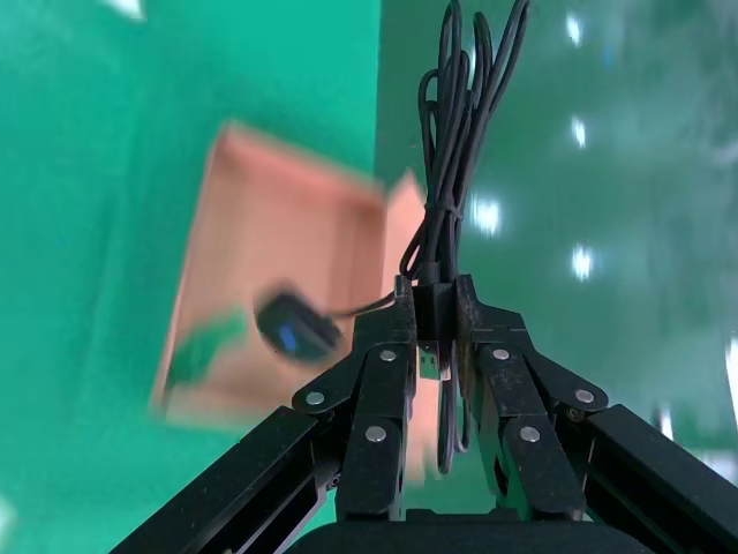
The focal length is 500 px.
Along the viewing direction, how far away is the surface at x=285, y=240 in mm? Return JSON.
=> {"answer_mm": 474}
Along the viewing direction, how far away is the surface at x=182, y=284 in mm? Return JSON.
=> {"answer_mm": 416}
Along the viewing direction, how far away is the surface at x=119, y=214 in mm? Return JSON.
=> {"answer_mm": 407}
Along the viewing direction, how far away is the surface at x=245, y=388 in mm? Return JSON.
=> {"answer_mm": 421}
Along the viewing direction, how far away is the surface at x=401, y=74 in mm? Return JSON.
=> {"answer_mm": 626}
